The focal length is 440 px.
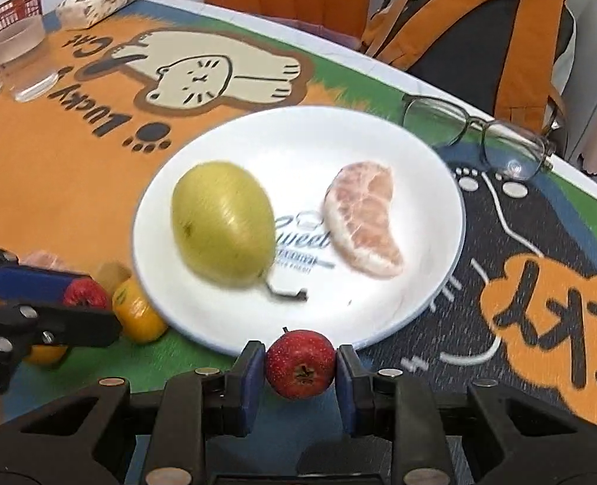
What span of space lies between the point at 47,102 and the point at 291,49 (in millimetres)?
317

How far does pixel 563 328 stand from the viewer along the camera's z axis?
0.237 meters

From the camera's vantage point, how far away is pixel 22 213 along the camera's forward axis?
348 millimetres

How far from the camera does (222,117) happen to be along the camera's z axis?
40.4 centimetres

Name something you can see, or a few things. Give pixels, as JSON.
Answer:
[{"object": "citrus segment", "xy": [48, 261]}]

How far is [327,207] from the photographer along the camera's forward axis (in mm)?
279

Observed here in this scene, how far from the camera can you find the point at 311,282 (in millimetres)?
269

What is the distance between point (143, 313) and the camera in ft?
0.772

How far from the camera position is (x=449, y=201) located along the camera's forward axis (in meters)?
0.261

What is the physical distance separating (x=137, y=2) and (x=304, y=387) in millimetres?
815

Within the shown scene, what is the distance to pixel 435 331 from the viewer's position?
24.7cm

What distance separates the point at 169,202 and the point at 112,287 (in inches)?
2.71

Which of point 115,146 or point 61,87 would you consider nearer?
point 115,146

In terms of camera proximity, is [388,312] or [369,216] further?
[369,216]

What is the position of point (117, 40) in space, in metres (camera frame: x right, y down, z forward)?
(-0.275, -0.308, 0.580)

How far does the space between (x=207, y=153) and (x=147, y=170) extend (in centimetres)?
8.0

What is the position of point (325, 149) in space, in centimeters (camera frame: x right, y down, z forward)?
(2.0, -6.9, 32.4)

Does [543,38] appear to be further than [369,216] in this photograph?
Yes
